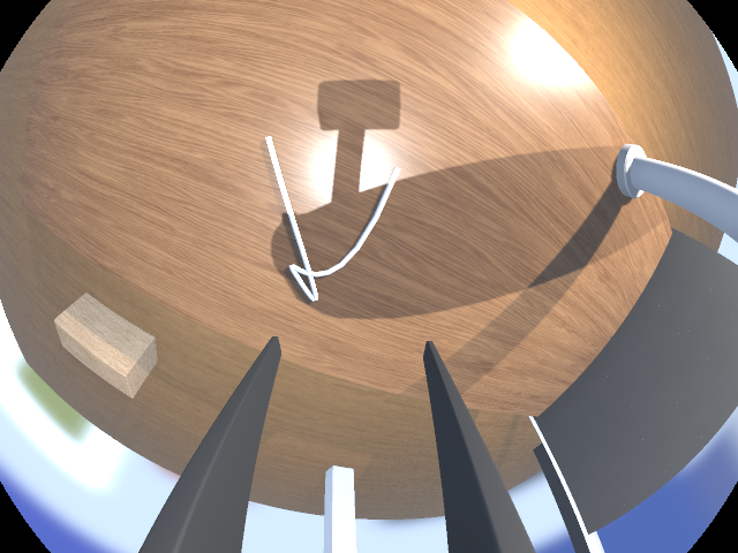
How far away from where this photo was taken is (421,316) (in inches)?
13.52

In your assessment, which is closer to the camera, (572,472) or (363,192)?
(363,192)

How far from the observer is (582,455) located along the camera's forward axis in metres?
0.350

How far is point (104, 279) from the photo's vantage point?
97.7 centimetres

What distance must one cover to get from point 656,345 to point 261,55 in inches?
32.28

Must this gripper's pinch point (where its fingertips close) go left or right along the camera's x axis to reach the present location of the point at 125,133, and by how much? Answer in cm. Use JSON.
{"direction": "left", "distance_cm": 31.2}

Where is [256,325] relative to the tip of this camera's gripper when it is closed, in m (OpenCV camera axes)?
(-0.148, 0.035, 0.220)

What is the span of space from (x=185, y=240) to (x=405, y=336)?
0.324m

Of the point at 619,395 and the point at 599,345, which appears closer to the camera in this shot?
the point at 619,395

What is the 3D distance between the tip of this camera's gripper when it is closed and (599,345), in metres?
0.629

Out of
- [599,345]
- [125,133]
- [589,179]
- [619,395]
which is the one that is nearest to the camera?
[125,133]

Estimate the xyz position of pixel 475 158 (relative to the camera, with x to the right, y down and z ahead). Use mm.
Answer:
(118, -131, 255)

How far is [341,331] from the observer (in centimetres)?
34.7

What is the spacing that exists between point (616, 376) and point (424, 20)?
0.726 meters

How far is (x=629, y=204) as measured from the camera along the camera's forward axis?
0.915 ft

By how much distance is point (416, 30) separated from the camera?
187mm

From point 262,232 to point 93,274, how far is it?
168.0cm

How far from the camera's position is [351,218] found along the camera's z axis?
0.919 ft

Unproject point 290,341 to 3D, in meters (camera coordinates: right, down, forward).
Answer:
(-0.111, 0.092, 0.352)

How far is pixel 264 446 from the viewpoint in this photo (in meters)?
1.697

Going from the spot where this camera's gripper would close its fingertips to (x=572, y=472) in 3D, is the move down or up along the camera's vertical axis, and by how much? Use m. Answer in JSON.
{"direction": "down", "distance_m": 0.415}

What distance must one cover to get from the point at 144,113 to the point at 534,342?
0.681 metres

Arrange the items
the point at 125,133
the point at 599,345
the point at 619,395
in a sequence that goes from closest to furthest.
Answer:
the point at 125,133 → the point at 619,395 → the point at 599,345

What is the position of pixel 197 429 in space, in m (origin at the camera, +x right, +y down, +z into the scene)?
(-1.440, 1.285, 1.615)

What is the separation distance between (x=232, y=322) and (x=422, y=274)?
26.7 cm

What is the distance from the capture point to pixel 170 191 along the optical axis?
24.6 cm
